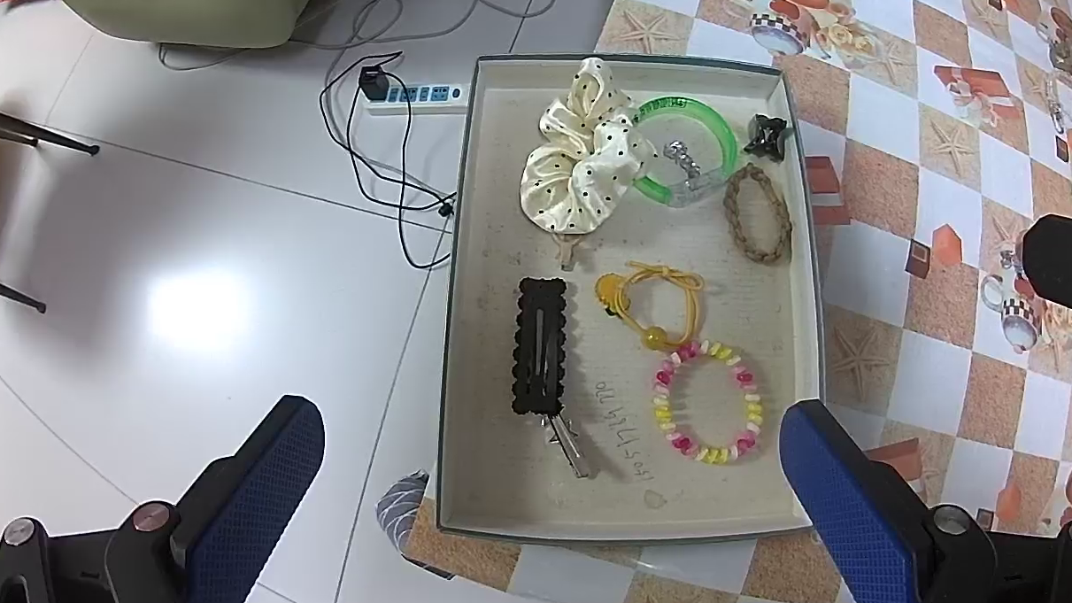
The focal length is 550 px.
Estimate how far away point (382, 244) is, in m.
0.943
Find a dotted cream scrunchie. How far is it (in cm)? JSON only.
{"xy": [594, 152], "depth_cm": 31.1}
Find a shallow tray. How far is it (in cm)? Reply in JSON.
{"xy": [505, 483], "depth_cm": 28.8}
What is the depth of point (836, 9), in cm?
39.0
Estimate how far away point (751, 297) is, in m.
0.318
